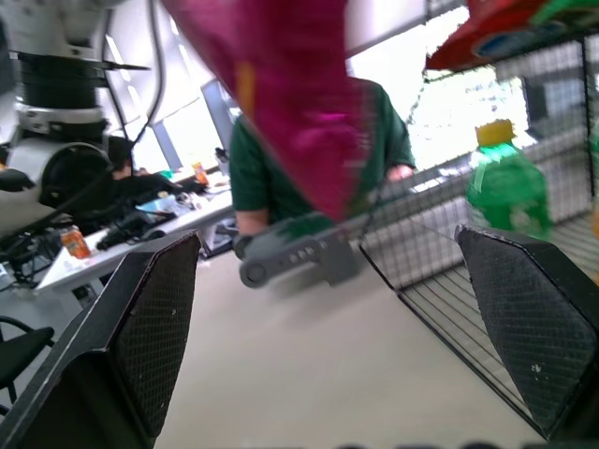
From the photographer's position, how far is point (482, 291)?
90mm

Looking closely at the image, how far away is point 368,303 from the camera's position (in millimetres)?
425

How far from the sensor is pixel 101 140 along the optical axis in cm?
30.7

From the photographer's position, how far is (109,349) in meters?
0.057

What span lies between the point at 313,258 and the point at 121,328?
400mm

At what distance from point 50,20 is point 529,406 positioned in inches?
13.09

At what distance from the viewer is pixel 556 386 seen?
6.5cm

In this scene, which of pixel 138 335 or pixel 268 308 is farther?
pixel 268 308

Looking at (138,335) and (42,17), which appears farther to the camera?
(42,17)

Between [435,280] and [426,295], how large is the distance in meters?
0.030

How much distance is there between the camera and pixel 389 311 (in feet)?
1.296

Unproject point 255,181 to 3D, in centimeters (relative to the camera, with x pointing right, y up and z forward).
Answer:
(-9.4, 9.8, 87.8)

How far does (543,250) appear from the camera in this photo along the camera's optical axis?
0.239 ft

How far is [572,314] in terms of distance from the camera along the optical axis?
2.39 inches

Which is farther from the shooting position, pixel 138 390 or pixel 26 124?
pixel 26 124

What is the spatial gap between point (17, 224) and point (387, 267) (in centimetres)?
39.2

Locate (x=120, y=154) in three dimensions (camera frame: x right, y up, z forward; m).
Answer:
(-0.154, 0.059, 0.322)

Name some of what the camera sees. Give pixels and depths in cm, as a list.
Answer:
- green bottle (505, 181): 28.1 cm
- green shirt (255, 175): 87.7 cm
